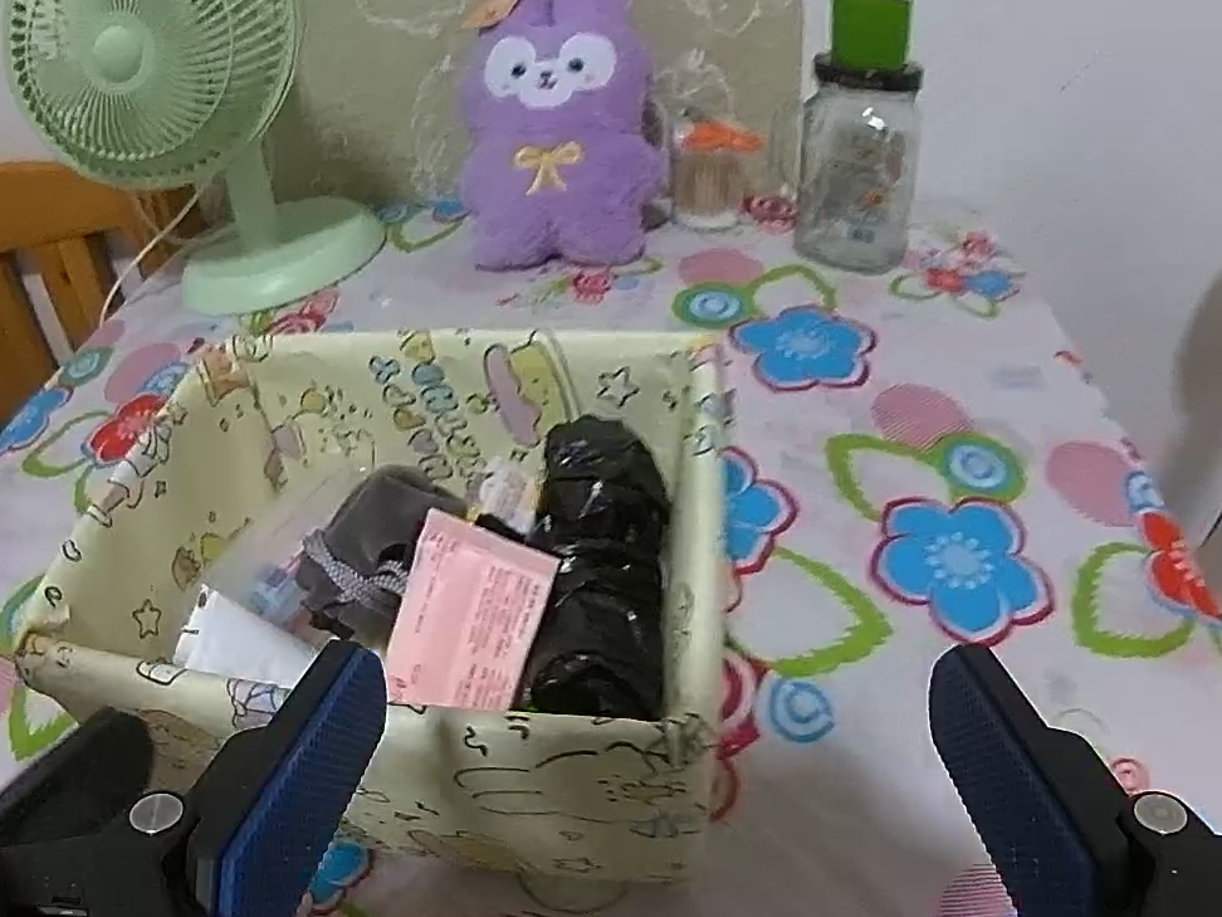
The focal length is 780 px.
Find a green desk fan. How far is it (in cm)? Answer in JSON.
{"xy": [151, 57], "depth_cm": 33.9}
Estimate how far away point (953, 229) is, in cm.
57.0
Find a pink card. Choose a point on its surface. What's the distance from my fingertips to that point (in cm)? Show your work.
Where the fingertips would meet: at (661, 656), depth ≈ 12.9 cm
Pink card: at (473, 616), depth ≈ 20.6 cm
Ahead = object depth − fingertip depth = 20.6 − 12.9 = 7.7 cm
Right of the fingertips ≈ -5.1 cm
Down from the fingertips ≈ 1.1 cm
Distance = √(ahead² + right² + down²) = √(7.7² + (-5.1)² + 1.1²) = 9.3 cm
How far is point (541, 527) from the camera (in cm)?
24.2
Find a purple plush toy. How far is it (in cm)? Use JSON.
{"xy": [557, 136], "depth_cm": 48.1}
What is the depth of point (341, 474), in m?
0.275
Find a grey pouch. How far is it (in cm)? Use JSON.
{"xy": [357, 556], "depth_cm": 22.0}
